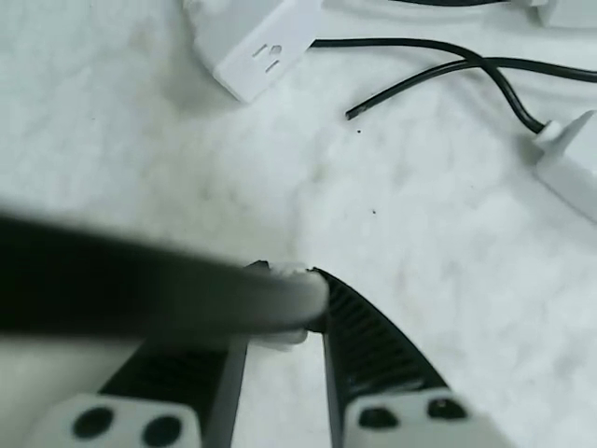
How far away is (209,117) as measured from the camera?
0.18 meters

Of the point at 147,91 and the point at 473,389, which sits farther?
the point at 147,91

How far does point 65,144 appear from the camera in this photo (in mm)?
184

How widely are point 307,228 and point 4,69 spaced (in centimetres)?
16.0

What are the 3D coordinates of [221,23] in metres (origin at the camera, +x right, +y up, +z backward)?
(-0.033, 0.077, -0.162)

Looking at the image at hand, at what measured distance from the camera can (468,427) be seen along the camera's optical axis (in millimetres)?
74

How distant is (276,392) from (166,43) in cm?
16.0

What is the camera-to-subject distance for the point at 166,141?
183 mm

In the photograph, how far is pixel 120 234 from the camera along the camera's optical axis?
173 millimetres

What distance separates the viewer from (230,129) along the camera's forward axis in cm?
18.4

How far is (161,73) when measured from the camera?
0.627 feet

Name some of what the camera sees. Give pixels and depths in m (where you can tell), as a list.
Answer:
- white rectangular outlet socket block [256, 51]: 0.163 m
- white plastic plug [289, 336]

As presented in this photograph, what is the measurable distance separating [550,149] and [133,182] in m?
0.17

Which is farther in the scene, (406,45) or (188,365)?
(406,45)

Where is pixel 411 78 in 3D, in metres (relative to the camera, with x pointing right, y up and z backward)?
(0.044, 0.062, -0.181)

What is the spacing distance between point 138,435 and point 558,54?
209 mm

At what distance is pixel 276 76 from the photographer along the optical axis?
7.23 inches
